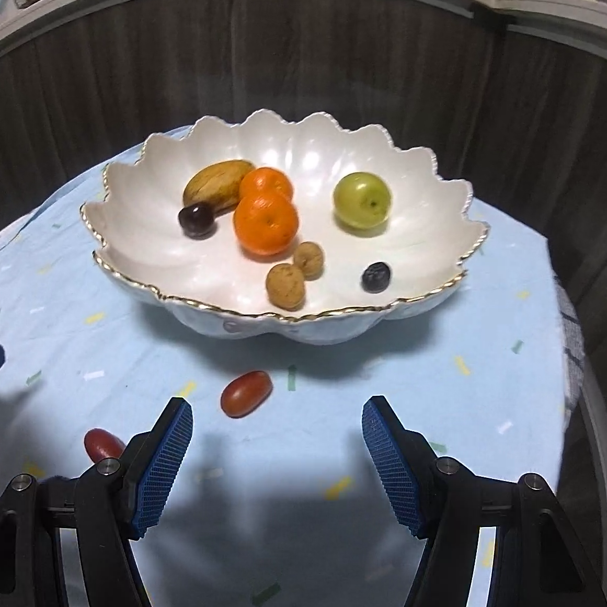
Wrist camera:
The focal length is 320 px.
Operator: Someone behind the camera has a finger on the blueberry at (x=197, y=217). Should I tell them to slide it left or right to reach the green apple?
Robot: Right.
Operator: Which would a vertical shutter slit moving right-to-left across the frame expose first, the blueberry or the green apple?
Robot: The green apple.
